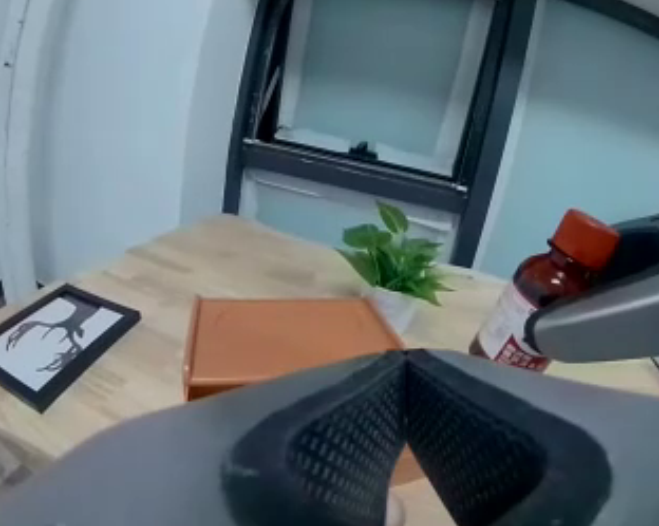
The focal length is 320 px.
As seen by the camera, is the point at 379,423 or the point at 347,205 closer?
the point at 379,423

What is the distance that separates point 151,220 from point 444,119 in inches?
44.99

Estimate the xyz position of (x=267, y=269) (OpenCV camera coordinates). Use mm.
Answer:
(-132, 15, 692)

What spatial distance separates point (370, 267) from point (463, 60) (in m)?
0.999

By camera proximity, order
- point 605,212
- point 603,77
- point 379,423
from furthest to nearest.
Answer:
point 605,212
point 603,77
point 379,423

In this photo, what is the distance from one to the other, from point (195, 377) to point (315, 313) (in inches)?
7.02

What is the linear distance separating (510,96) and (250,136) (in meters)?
0.955

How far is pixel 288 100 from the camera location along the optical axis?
123.6cm

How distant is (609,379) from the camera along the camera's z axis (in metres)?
0.450

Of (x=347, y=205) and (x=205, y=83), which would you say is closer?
(x=205, y=83)

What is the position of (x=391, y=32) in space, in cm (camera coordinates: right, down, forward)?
(20.8, -87.2, 99.7)

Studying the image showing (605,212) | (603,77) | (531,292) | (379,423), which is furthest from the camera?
(605,212)

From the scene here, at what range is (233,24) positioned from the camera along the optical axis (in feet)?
2.859

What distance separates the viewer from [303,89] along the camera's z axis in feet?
3.961

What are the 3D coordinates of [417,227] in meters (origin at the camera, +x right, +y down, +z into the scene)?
(0.332, -0.133, 1.183)

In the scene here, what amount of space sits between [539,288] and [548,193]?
1158 mm

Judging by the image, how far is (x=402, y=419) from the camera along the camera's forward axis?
4.14 inches

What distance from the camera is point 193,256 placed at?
68.3 cm

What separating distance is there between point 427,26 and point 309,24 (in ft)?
1.565

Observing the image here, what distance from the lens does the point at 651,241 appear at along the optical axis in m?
0.127

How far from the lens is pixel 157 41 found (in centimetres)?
83.1

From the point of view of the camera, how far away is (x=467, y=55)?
0.953m
